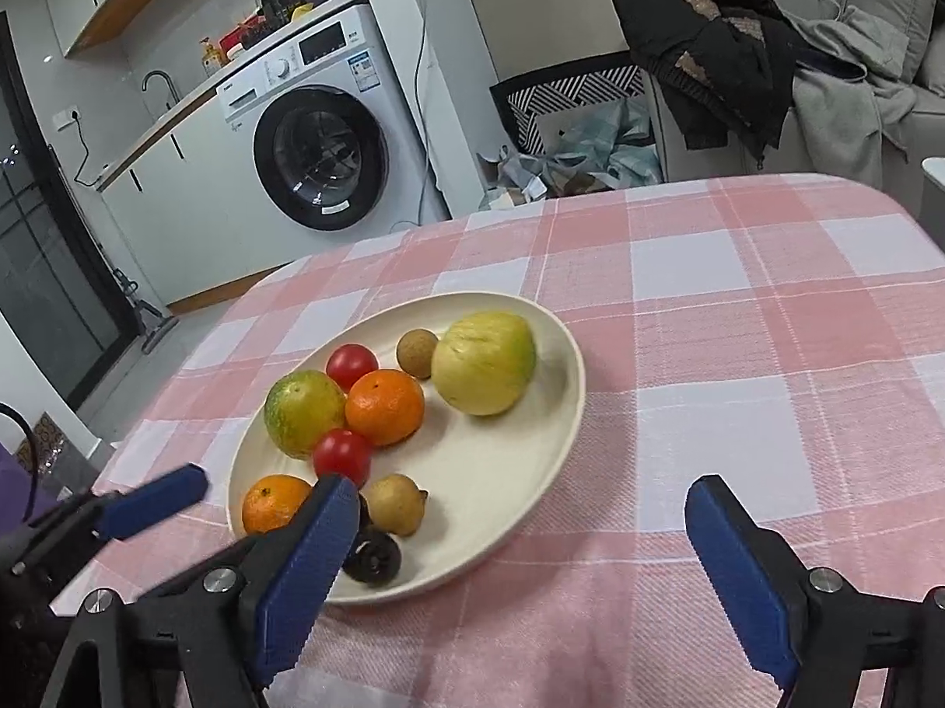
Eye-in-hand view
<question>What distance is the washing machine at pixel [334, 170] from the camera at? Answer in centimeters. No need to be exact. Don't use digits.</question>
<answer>one hundred forty-three centimetres</answer>
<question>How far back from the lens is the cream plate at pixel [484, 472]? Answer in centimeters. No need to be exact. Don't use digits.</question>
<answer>twenty-one centimetres</answer>
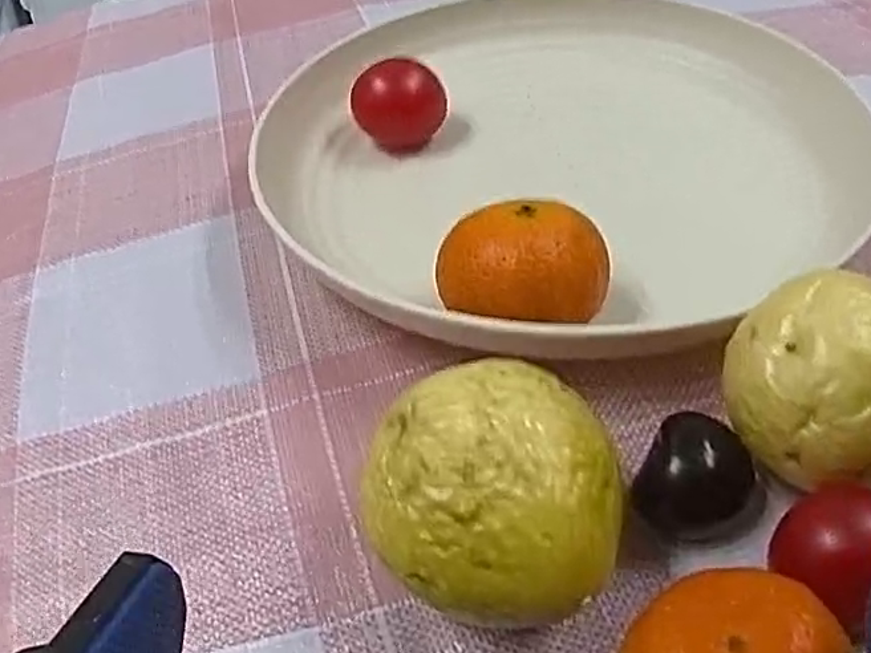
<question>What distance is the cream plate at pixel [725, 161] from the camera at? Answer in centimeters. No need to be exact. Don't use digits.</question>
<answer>twenty-seven centimetres</answer>
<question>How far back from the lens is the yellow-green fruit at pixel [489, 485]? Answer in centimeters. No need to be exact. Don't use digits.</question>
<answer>thirteen centimetres</answer>
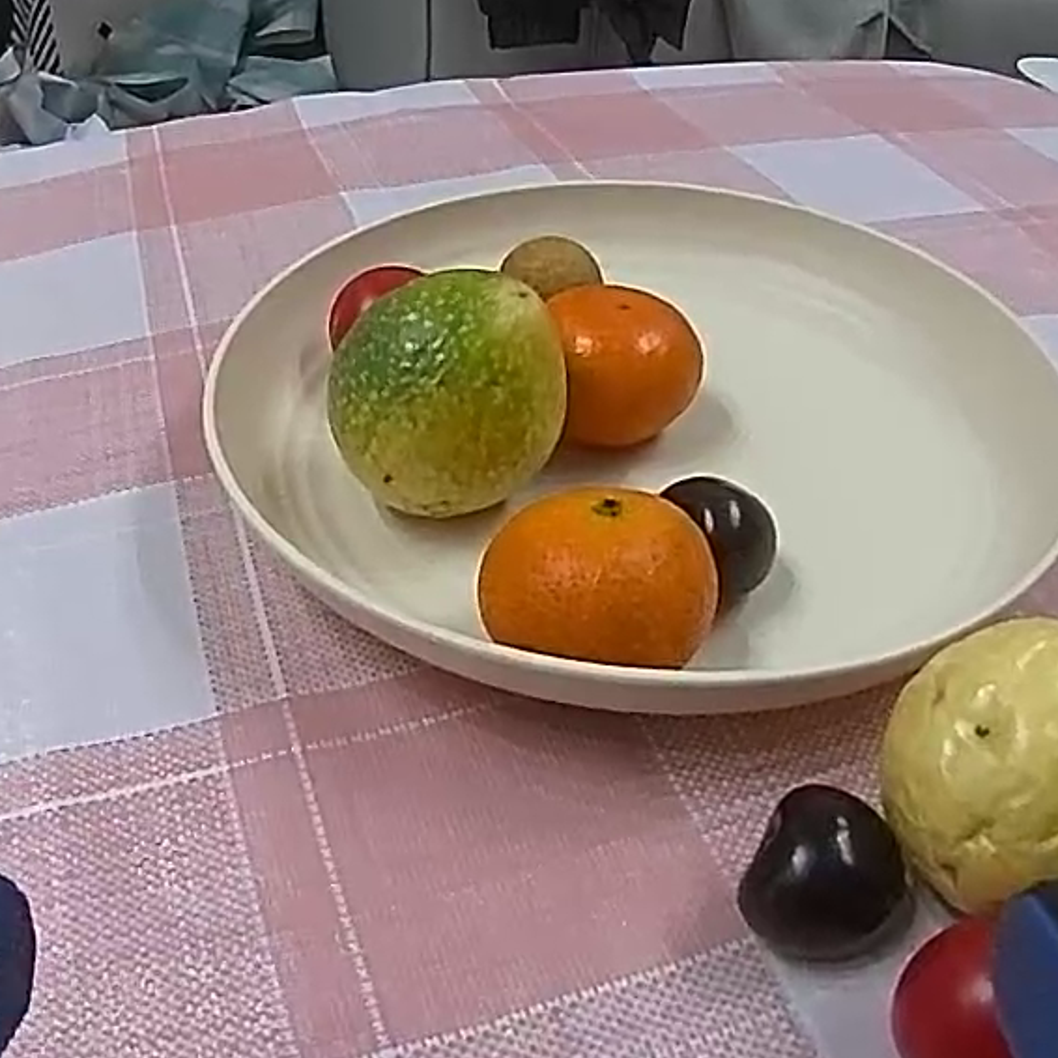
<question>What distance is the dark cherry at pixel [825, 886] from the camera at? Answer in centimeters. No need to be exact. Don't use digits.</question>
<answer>sixteen centimetres</answer>
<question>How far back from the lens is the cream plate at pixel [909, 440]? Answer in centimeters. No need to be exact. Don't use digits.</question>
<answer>twenty-seven centimetres</answer>
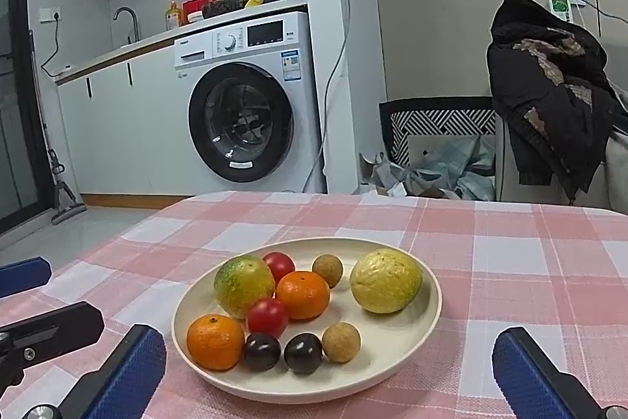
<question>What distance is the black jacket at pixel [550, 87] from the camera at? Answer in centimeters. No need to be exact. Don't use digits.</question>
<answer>eighty-six centimetres</answer>
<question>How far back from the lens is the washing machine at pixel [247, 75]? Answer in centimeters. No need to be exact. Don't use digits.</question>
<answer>one hundred thirty-nine centimetres</answer>
